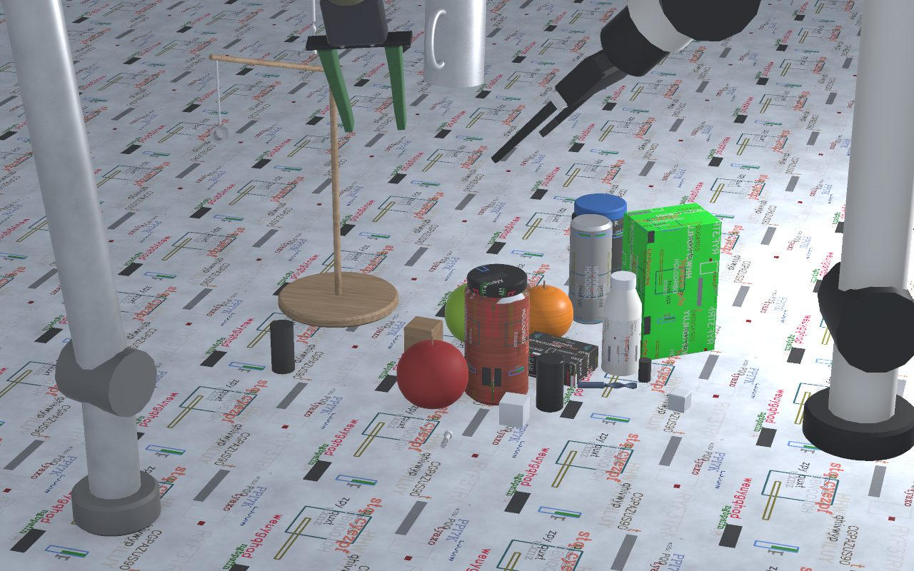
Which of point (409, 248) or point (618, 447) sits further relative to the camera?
point (409, 248)

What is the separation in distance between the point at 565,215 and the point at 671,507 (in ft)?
2.809

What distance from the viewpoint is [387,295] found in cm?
247.3

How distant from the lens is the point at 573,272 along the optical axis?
2.402 metres

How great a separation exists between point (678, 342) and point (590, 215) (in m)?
0.205

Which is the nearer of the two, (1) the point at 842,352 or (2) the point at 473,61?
(1) the point at 842,352

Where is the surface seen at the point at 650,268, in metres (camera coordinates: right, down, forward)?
(0.232, -0.020, 2.275)

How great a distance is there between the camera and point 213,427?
2.160 meters

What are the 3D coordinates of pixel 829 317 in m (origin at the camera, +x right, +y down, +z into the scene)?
(0.406, 0.035, 2.067)

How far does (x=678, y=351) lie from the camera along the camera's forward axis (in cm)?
233.4

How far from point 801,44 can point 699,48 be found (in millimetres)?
200

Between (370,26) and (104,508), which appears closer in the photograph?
(104,508)

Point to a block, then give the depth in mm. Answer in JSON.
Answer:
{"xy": [679, 400], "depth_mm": 2190}

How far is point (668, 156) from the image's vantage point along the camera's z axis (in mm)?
3019

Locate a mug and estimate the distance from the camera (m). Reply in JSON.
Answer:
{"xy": [454, 43], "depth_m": 2.299}

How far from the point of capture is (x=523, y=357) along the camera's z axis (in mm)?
2199

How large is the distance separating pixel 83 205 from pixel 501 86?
165.1 centimetres

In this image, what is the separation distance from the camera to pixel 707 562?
6.213ft

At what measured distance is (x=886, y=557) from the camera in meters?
1.901
